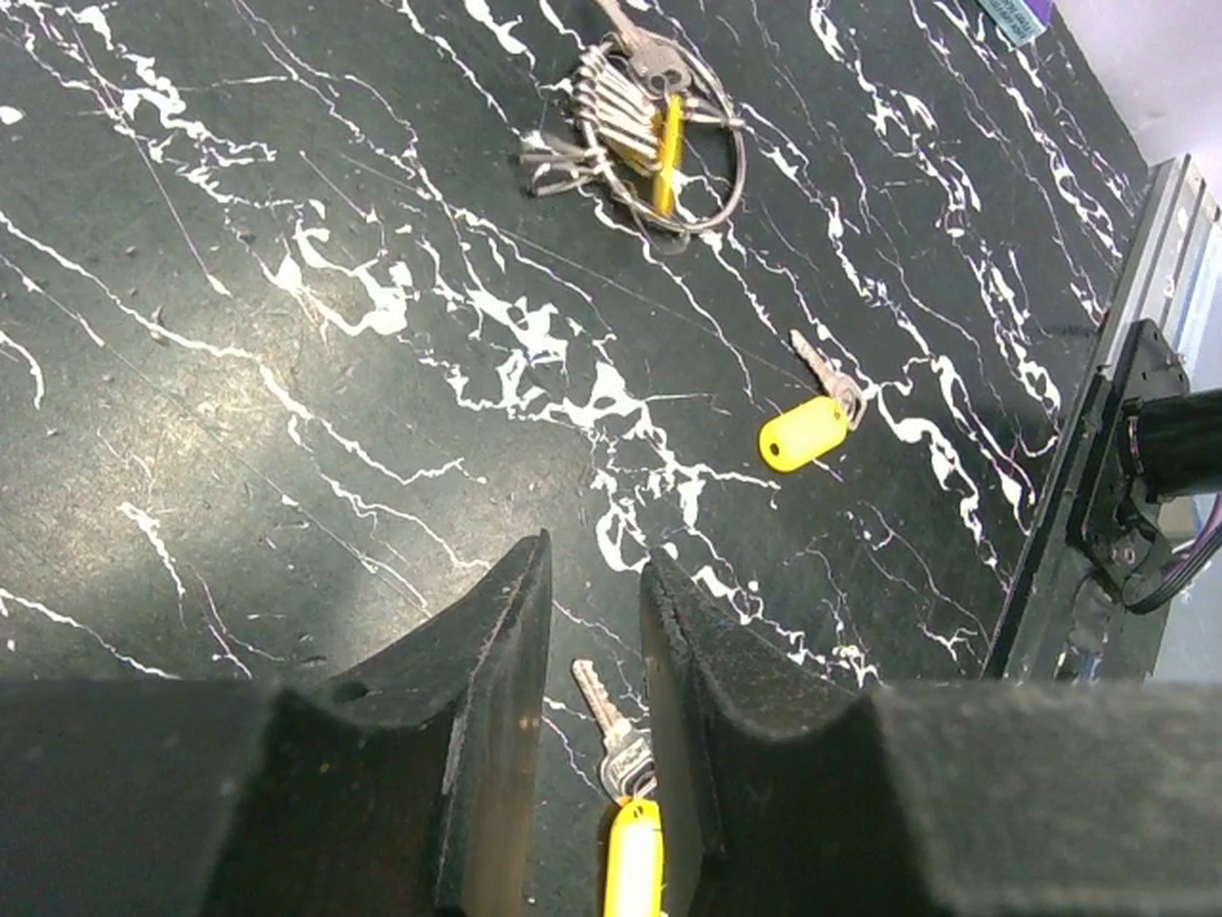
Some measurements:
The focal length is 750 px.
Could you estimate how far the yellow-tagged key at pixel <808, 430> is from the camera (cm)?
31.6

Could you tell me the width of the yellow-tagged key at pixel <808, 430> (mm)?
22

